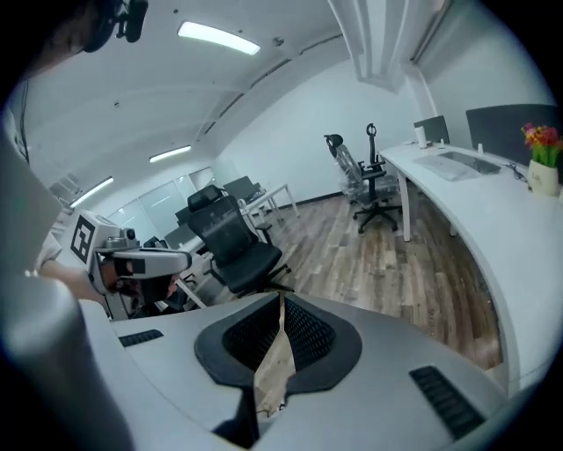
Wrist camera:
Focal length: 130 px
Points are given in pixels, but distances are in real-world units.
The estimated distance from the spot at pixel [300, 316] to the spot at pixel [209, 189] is 1.40 meters.
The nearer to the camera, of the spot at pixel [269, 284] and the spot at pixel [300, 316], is the spot at pixel [300, 316].
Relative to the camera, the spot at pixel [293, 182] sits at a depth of 3.18 meters.
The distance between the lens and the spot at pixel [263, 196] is 2.14 meters.
